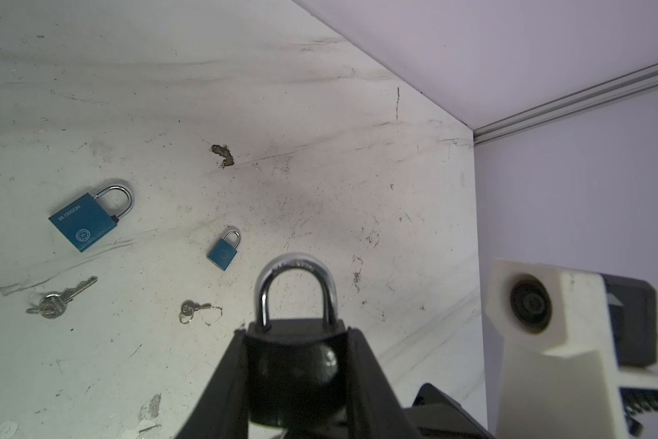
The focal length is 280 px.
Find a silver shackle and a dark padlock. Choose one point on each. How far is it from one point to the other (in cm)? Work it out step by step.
Silver shackle: at (294, 260), depth ≈ 9.1 cm
Dark padlock: at (296, 349), depth ≈ 8.2 cm
Gap in the image plane ≈ 2.2 cm
Depth gap = 9.1 - 8.2 = 0.9 cm
Distance = √(gap in the image plane² + depth gap²) = √(2.2² + 0.9²) = 2.4 cm
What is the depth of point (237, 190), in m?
0.345
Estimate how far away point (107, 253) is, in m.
0.265
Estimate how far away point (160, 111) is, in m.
0.315
